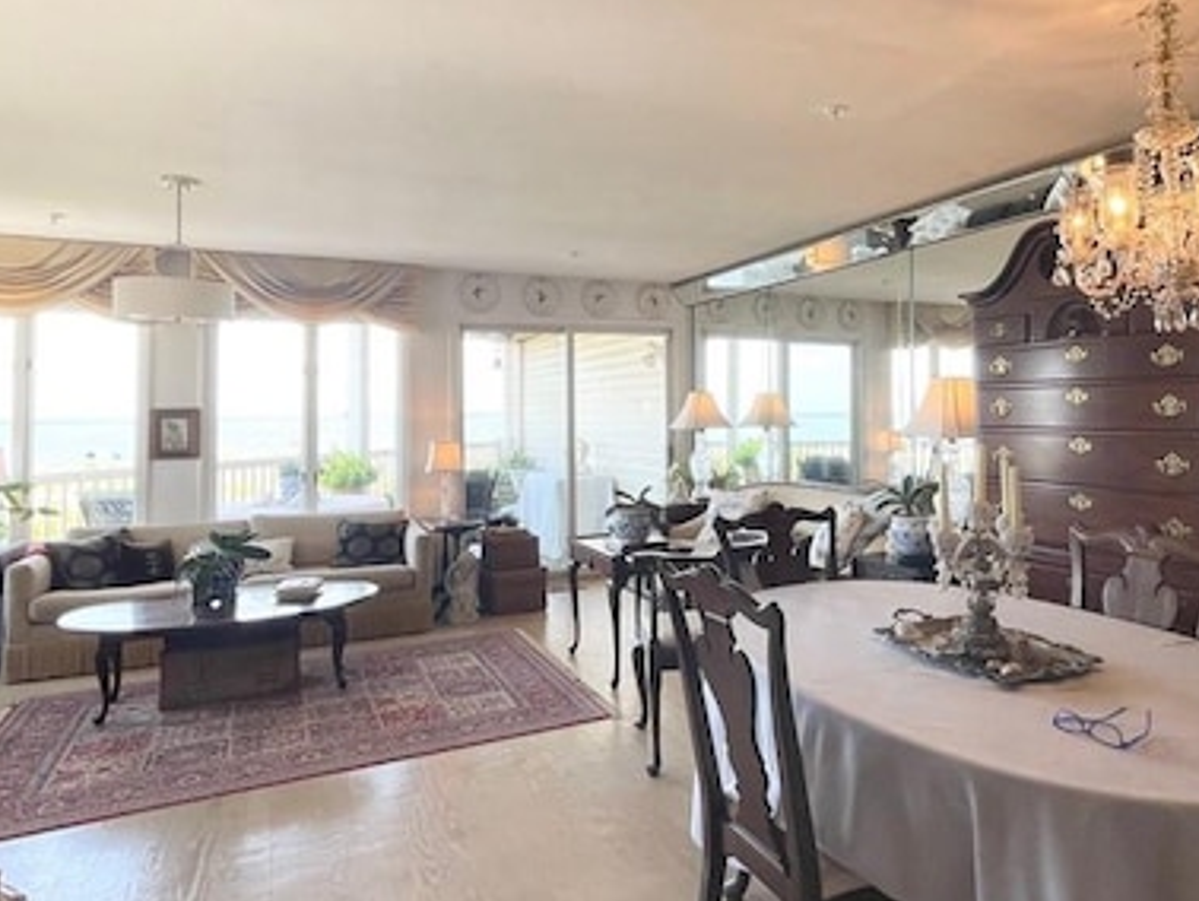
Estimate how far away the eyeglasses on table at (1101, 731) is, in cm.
163.8
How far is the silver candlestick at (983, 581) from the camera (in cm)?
209.6
